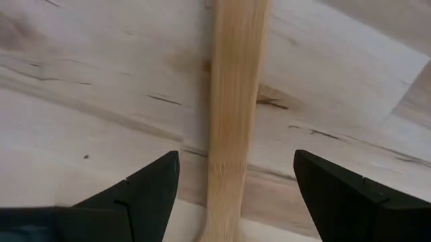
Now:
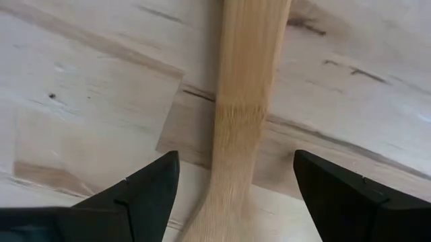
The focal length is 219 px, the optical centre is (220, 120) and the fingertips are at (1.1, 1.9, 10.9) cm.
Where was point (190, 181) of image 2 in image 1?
[192, 216]
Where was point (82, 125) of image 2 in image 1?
[107, 176]
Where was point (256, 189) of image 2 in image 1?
[244, 221]
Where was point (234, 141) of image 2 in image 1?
[223, 187]
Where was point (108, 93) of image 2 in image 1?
[127, 153]
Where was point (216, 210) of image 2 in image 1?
[213, 238]
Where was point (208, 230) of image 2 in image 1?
out of view
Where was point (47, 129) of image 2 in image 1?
[81, 180]
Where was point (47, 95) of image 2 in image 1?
[83, 156]
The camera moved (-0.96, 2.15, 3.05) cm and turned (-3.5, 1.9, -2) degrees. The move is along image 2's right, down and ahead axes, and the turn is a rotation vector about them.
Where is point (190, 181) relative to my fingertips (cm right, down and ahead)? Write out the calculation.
Match in image 1: (192, 216)
Lens distortion: small
Without the rotation = (192, 216) rotated by (3.5, -1.9, 2) degrees = (182, 200)
Parallax in y = 200 - 181 = 19 px
Pixels from centre = 200 - 120 = 80 px
Depth = (focal length * move down - pixels from centre * move ahead) / parallax = (219 * 2.15 - 80 * 3.05) / 19 = (470.85 - 244) / 19 = 226.85 / 19 = 11.9 cm
Right of the camera = (x - centre x) * depth / focal length = (190 - 220) * 11.9 / 219 = -1.6 cm
Down from the camera = (y - centre y) * depth / focal length = (181 - 120) * 11.9 / 219 = 3.3 cm
From the fingertips = (right, down, depth) - fingertips = (-1.6, 3.3, 11.9) - (1.1, 1.9, 10.9) = (-2.7, 1.4, 1.0) cm
Would closing now pinch that exact spot? maybe
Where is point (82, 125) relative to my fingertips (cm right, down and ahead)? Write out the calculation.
Match in image 1: (107, 176)
Lens distortion: small
Without the rotation = (107, 176) rotated by (3.5, -1.9, 2) degrees = (98, 159)
Parallax in y = 159 - 125 = 34 px
Pixels from centre = 159 - 120 = 39 px
Depth = (focal length * move down - pixels from centre * move ahead) / parallax = (219 * 2.15 - 39 * 3.05) / 34 = (470.85 - 118.95) / 34 = 351.9 / 34 = 10.3 cm
Right of the camera = (x - centre x) * depth / focal length = (82 - 220) * 10.3 / 219 = -6.5 cm
Down from the camera = (y - centre y) * depth / focal length = (125 - 120) * 10.3 / 219 = 0.2 cm
From the fingertips = (right, down, depth) - fingertips = (-6.5, 0.2, 10.3) - (1.1, 1.9, 10.9) = (-7.6, -1.7, -0.6) cm
Would closing now pinch that exact spot? no
